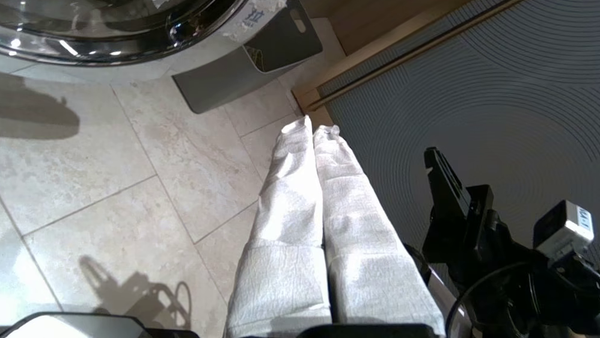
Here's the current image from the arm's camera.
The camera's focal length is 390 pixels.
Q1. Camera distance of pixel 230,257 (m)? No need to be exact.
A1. 1.10 metres

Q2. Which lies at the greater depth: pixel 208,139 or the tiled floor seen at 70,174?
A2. pixel 208,139

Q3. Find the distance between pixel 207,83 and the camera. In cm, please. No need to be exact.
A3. 107 centimetres

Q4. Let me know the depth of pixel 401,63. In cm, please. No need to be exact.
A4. 130 centimetres

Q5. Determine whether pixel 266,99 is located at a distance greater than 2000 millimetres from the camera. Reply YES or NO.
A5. NO

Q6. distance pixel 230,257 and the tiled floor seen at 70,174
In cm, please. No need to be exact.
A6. 47 centimetres

